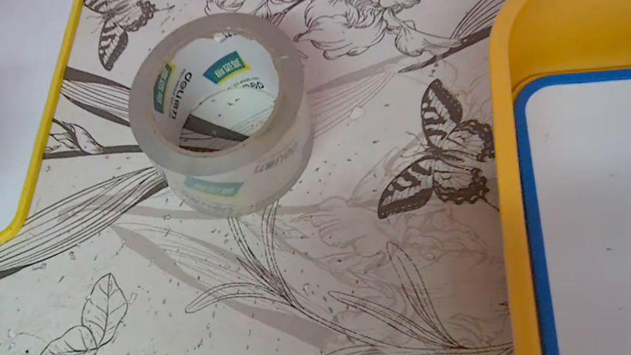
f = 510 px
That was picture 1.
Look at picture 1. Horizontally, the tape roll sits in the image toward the left.
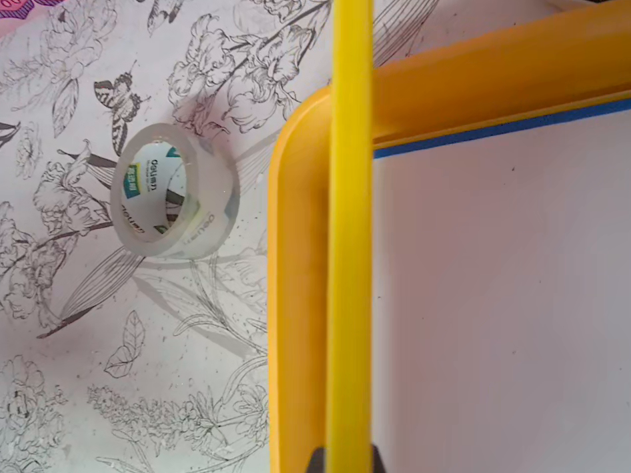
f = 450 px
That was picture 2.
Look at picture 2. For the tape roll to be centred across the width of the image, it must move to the right.
